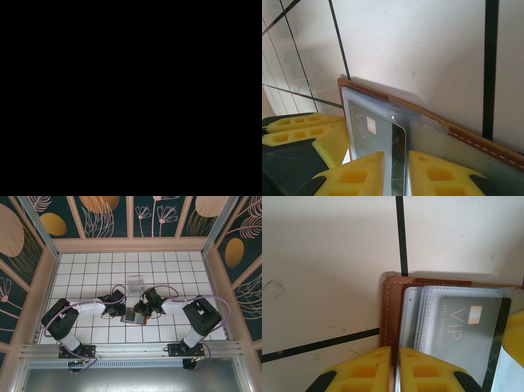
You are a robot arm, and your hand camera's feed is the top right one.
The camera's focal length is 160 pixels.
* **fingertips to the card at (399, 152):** 0.2 inches
